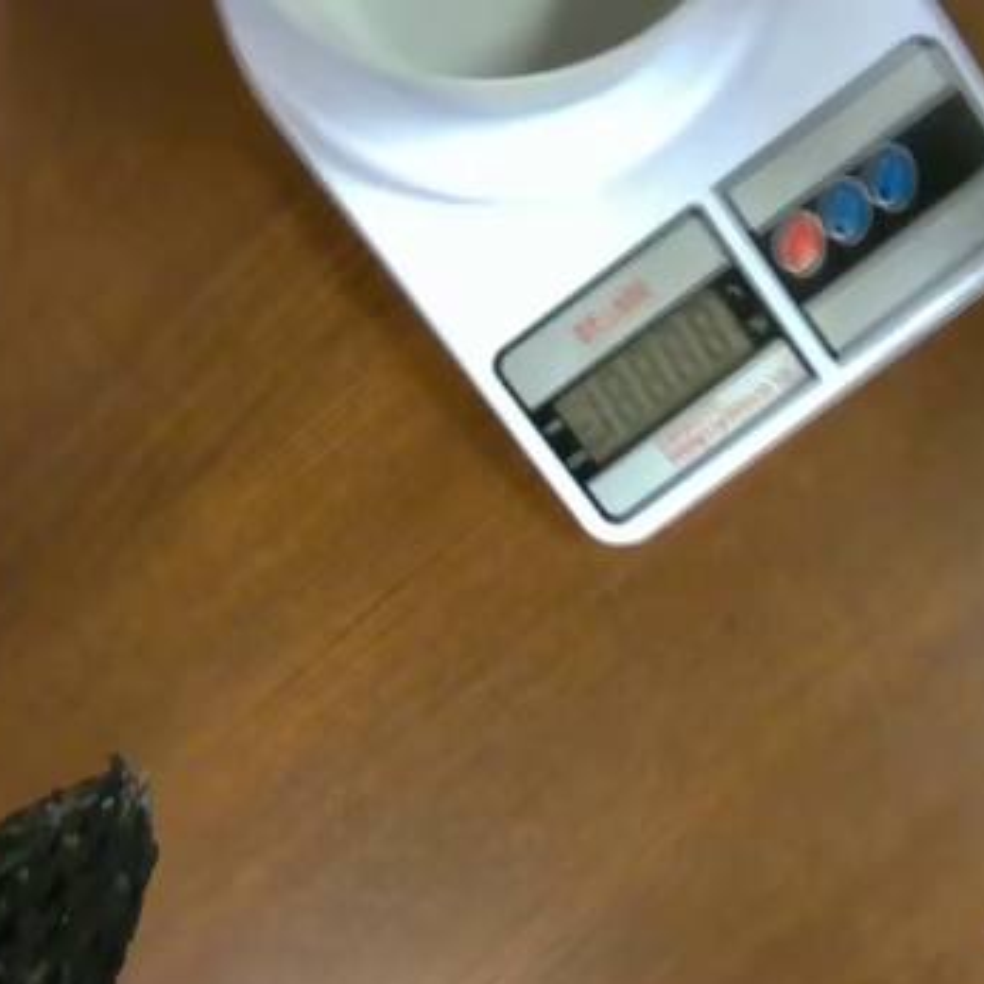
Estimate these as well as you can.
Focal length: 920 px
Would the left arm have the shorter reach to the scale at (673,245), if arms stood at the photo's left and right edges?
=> no
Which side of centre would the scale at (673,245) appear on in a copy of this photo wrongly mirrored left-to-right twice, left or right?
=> right
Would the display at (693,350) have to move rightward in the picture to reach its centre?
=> no
